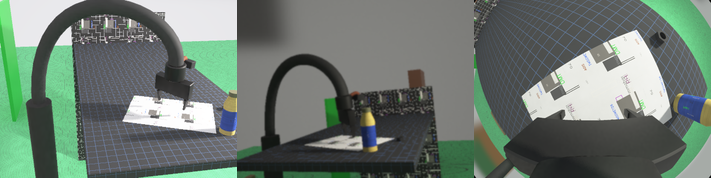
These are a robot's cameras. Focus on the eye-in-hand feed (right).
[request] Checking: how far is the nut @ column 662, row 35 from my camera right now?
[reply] ~13.2cm
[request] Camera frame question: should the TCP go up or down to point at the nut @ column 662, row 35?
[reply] up
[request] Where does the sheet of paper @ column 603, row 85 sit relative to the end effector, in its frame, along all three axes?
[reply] right 1.6cm, up 3.9cm, forward 2.8cm
